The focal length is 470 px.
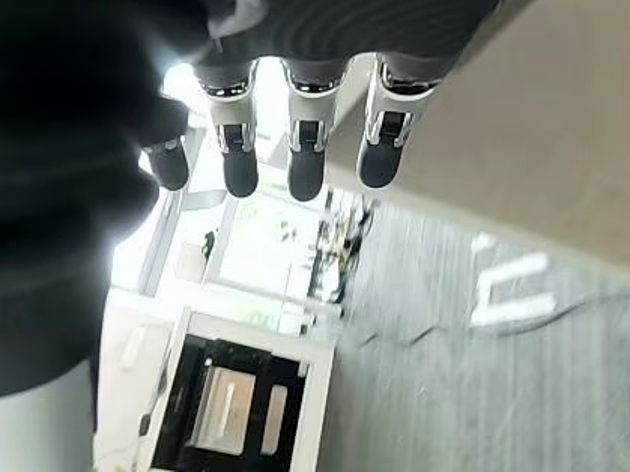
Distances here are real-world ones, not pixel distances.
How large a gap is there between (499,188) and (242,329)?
140.3cm

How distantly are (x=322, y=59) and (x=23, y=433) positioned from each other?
0.185 m

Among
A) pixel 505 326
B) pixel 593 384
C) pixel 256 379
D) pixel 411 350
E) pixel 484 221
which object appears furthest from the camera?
pixel 256 379

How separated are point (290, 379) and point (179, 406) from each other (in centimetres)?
48.1

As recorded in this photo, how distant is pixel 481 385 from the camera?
3.921 feet

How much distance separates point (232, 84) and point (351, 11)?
108mm

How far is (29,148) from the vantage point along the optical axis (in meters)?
0.060

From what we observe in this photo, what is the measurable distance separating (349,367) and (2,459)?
180.7 centimetres

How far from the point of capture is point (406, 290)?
1.678m

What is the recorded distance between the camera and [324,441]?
191.8 centimetres

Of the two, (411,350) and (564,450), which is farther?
(411,350)

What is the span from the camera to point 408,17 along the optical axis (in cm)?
10.2

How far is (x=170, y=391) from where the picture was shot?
5.958 ft

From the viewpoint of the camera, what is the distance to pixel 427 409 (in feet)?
4.471

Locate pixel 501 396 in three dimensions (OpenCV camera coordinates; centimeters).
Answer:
(42.8, 37.3, 112.7)

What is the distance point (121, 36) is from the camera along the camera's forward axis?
64 mm

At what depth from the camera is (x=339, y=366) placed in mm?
2016

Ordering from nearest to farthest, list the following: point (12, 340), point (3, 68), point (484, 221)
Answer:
point (3, 68), point (12, 340), point (484, 221)

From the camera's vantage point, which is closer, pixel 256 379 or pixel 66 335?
pixel 66 335

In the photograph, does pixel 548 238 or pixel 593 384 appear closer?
pixel 548 238

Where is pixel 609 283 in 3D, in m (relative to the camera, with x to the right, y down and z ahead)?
(0.570, 0.094, 0.974)

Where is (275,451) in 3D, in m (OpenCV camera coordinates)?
(-0.163, 0.892, 1.889)

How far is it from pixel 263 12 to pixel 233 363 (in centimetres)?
171.5
